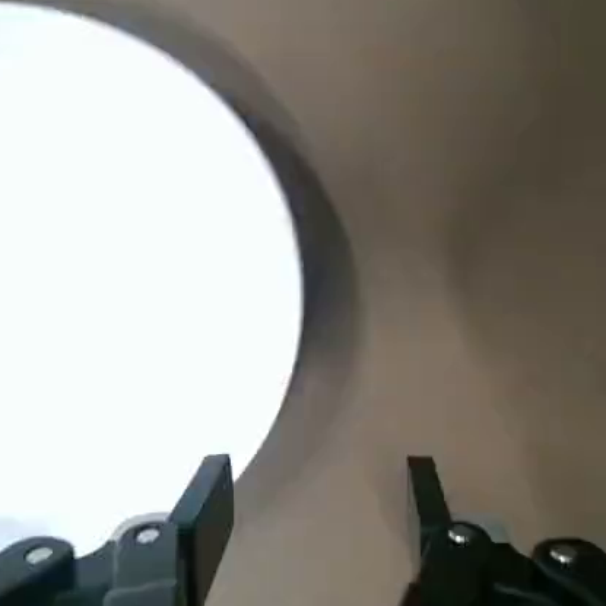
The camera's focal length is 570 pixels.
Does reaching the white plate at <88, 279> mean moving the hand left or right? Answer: left
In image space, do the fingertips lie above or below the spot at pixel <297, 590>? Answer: above
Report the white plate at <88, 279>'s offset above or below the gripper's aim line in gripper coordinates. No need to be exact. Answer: up 5cm
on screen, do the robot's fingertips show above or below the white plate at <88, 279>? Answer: below
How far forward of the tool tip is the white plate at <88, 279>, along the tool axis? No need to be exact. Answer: approx. 5cm
